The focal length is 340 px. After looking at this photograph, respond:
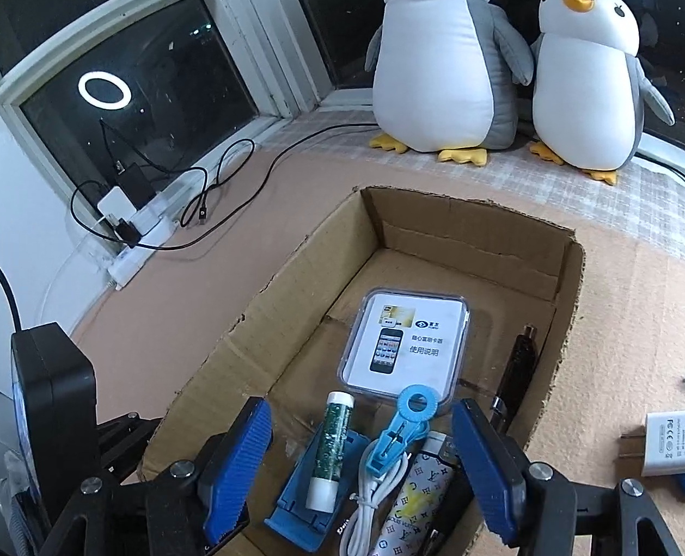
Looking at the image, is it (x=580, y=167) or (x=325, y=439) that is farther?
(x=580, y=167)

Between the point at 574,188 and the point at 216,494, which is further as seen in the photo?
the point at 574,188

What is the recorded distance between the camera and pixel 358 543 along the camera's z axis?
128mm

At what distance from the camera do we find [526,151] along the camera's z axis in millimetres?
333

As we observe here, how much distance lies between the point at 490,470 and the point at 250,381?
18.1 centimetres

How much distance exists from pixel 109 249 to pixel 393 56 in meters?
0.475

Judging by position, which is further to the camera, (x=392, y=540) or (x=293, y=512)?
(x=293, y=512)

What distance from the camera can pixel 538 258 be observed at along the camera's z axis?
0.192m

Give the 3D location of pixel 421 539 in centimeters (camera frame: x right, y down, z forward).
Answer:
(3.8, 12.9, 12.6)

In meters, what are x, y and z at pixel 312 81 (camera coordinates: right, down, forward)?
(-0.061, -0.378, 0.563)

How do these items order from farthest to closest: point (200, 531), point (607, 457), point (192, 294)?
point (192, 294) > point (607, 457) > point (200, 531)

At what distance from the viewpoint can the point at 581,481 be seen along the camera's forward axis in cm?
12.8

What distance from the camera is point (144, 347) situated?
32.1cm

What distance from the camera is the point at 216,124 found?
56.2 cm

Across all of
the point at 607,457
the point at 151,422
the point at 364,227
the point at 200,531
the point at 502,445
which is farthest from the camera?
the point at 364,227

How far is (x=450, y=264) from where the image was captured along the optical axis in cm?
24.9

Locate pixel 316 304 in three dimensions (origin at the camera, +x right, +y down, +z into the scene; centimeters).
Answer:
(-2.0, 2.0, 25.0)

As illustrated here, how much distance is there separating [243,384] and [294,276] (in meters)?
0.082

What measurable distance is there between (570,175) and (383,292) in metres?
0.258

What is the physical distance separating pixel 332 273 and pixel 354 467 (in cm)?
14.0

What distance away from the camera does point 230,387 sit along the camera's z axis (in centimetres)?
20.5

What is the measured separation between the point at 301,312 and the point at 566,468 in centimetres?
20.5

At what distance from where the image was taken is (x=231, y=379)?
8.07 inches
